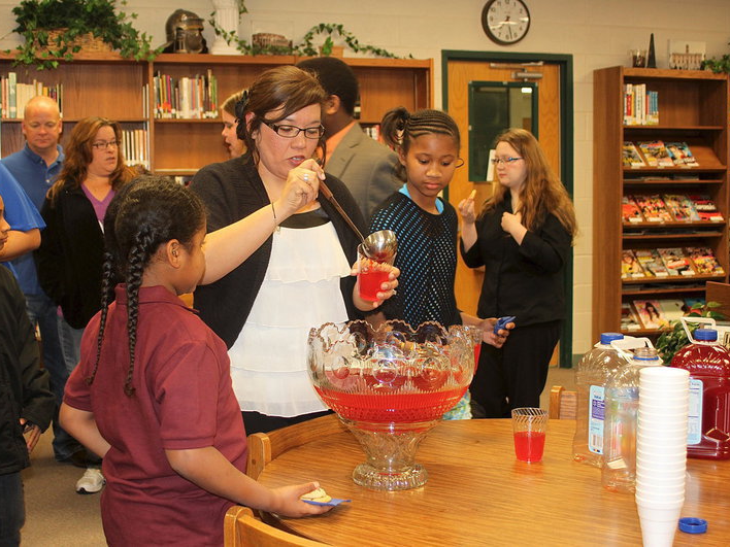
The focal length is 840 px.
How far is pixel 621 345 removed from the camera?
165 cm

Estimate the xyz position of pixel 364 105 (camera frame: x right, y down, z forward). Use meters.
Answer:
(0.00, -1.21, 6.02)

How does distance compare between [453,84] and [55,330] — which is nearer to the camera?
[55,330]

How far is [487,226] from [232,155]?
4.50 ft

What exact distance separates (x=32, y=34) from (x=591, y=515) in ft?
15.7

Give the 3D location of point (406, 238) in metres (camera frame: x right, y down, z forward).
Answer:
(0.12, -0.10, 2.48)

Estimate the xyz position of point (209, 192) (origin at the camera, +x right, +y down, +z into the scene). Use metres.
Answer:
(-0.36, -0.19, 1.91)

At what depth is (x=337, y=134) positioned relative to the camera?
298cm

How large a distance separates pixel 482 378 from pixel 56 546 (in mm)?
1820

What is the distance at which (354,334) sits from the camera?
1.61 metres

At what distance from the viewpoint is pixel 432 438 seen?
70.0 inches

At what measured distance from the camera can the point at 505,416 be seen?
11.5ft

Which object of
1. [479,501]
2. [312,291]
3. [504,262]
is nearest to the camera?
[479,501]

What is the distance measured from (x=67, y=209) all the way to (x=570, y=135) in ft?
13.4

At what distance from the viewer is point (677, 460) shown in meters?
1.17

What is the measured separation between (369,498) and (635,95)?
224 inches

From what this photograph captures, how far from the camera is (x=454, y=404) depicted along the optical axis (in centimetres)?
149

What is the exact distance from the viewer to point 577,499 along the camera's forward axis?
1.42m

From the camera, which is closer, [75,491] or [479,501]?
[479,501]

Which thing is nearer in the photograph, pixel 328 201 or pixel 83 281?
pixel 328 201

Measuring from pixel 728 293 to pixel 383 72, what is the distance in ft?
12.6

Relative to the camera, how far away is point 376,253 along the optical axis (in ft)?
6.48

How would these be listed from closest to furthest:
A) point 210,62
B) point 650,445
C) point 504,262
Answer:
point 650,445, point 504,262, point 210,62
